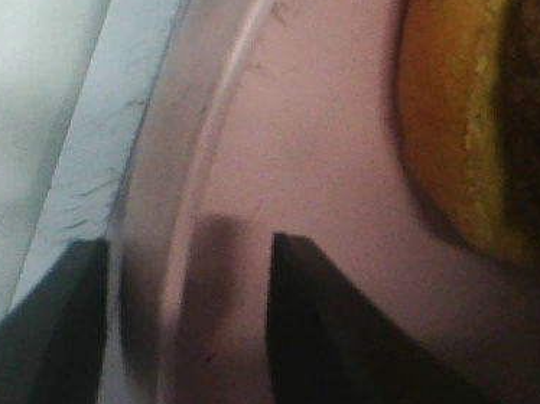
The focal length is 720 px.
Q: Does the burger fall inside the left half of the frame?
A: no
Q: Would shoving the burger leftward bring it closer to the middle of the picture?
A: yes
